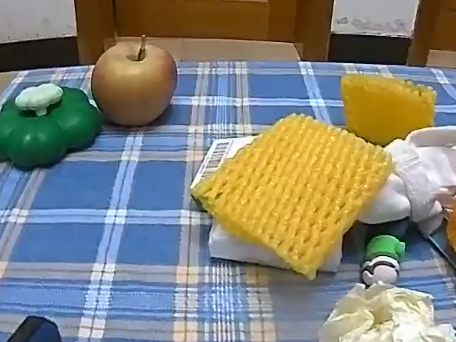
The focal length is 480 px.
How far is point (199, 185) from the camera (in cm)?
25.9
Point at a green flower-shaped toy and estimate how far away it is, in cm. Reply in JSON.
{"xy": [44, 128], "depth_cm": 32.3}
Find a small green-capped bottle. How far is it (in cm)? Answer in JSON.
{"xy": [383, 261], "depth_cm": 24.7}
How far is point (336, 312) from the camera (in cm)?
20.5
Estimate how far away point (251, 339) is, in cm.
22.4
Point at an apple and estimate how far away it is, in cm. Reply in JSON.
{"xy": [135, 85], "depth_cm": 34.6}
